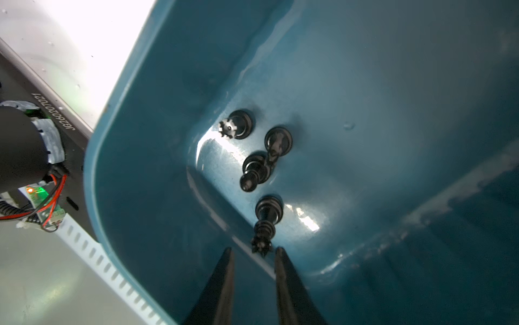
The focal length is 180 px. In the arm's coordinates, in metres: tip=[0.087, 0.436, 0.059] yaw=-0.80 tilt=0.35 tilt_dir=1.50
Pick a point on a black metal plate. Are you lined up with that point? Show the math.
Black metal plate: pixel (72, 131)
Where the gripper would land: (252, 253)
Error right in the image ≈ -0.164 m
Error up in the image ≈ 0.053 m
Image right, in the arm's axes = (cos(yaw), sin(yaw)) = (cos(-0.80), sin(-0.80)) = (0.697, -0.717)
Image up, in the arm's axes = (-sin(yaw), cos(yaw)) = (0.717, 0.697)
Move = error right × image right + error up × image up = -0.164 × (0.697, -0.717) + 0.053 × (0.717, 0.697) = (-0.076, 0.155) m
Target = tip + move = (0.087, 0.436) + (-0.076, 0.155) = (0.011, 0.591) m
Length of the move = √((-0.076)² + 0.155²) = 0.173 m
Lined up (within 0.02 m)? 0.173 ≥ 0.02, so no
